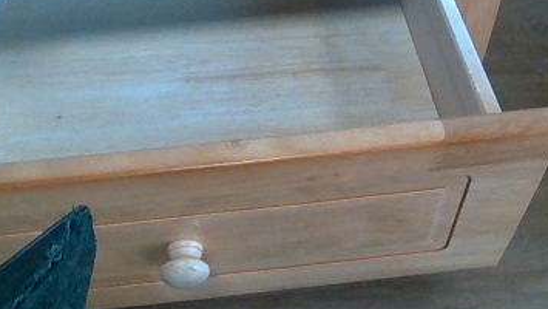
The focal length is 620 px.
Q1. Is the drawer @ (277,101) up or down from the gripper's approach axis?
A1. down

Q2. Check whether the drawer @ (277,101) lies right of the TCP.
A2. no

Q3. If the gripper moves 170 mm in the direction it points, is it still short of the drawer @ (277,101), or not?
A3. yes

